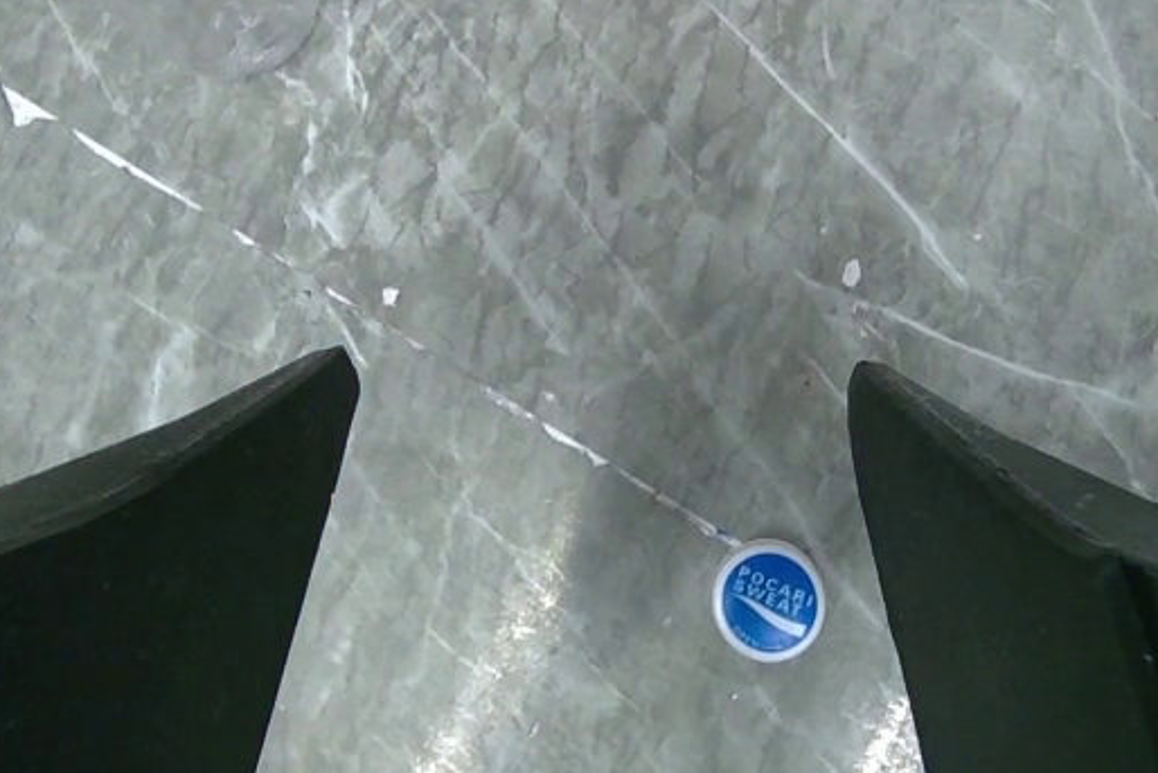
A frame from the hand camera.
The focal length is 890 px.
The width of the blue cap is 28 mm.
